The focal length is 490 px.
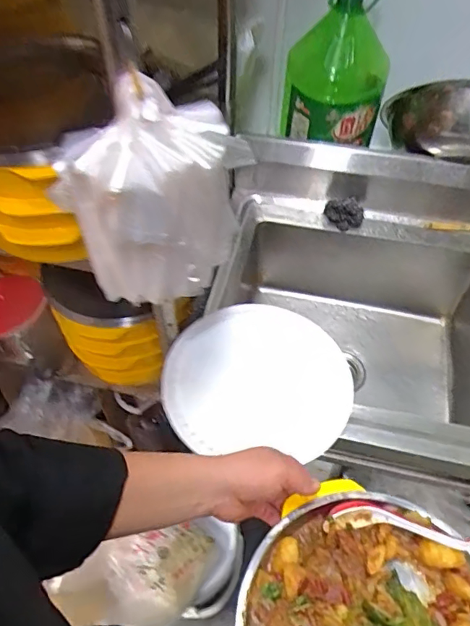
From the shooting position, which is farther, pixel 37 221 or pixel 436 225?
pixel 436 225

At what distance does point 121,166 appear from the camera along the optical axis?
0.461 meters

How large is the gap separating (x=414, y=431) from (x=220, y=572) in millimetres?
571

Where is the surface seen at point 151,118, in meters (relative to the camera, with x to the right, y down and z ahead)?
(-0.083, -0.192, 0.482)

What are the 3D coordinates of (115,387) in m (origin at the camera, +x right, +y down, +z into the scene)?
(-0.269, 0.167, 1.093)

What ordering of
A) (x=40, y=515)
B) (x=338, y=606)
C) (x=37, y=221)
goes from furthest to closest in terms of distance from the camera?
(x=37, y=221) → (x=338, y=606) → (x=40, y=515)

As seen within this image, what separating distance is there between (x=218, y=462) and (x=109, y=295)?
0.249 meters

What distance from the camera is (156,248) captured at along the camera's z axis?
53.4 centimetres

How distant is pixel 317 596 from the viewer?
1.745 feet

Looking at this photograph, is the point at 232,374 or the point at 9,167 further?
the point at 232,374

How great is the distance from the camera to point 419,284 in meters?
1.163

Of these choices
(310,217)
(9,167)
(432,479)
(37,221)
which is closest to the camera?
(9,167)

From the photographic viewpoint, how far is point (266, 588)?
53.4 centimetres

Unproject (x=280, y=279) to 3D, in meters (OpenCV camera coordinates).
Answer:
(0.118, -0.087, 1.255)

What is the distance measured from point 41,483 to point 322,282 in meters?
0.903

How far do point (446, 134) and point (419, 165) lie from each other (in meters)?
0.078

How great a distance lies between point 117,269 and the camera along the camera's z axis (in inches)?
22.45

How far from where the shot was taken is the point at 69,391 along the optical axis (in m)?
1.198

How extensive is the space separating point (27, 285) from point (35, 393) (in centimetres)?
26.8

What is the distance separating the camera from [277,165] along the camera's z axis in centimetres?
109.6

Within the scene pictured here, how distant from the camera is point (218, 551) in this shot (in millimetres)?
1107

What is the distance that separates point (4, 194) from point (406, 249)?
32.88 inches
